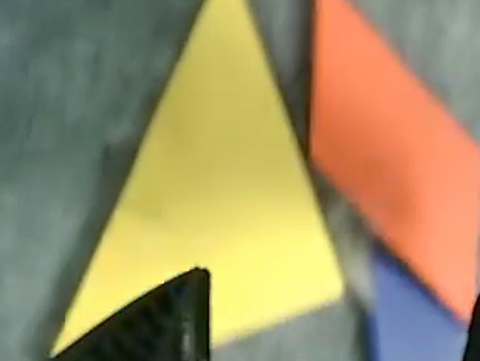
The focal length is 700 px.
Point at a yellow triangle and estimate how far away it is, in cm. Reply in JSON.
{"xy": [219, 199], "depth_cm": 14.8}
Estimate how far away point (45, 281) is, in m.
0.150
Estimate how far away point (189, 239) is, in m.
0.147
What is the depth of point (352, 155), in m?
0.144
